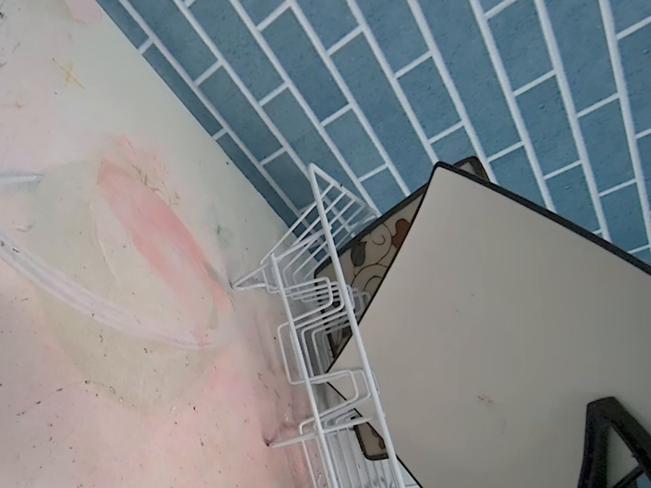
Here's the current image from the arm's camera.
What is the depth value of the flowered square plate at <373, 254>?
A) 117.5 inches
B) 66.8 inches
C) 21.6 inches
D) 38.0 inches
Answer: C
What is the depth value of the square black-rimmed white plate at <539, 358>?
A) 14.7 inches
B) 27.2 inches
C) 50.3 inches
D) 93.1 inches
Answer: A
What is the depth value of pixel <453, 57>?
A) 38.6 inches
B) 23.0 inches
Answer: B
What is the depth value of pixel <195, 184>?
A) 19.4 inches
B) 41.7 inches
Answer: A
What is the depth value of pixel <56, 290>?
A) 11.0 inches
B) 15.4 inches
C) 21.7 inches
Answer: A
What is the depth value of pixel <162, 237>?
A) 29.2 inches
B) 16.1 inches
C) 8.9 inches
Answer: B
